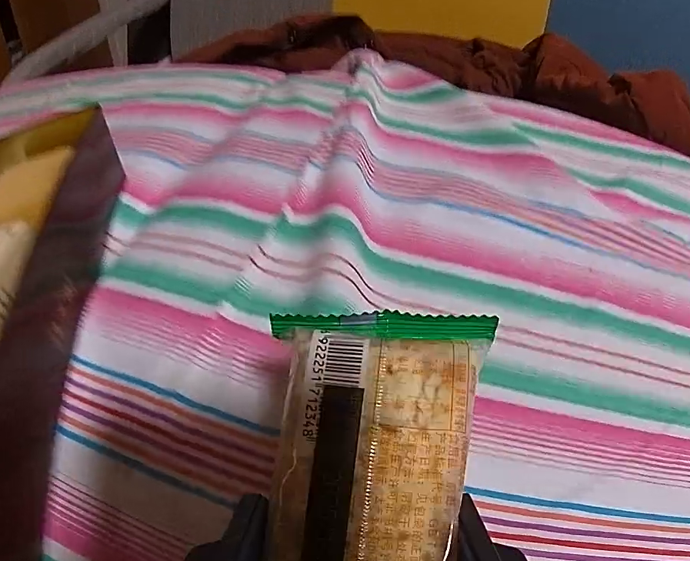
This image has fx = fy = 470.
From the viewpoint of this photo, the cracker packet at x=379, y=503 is 9.6 centimetres away.
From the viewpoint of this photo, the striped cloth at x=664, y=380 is 18.4 centimetres away.
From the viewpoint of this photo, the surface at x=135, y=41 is 100.7 centimetres away.
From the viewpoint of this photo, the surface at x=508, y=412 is 17.1 centimetres away.
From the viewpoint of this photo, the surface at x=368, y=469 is 10.0 centimetres away.
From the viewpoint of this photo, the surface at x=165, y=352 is 18.2 centimetres away.
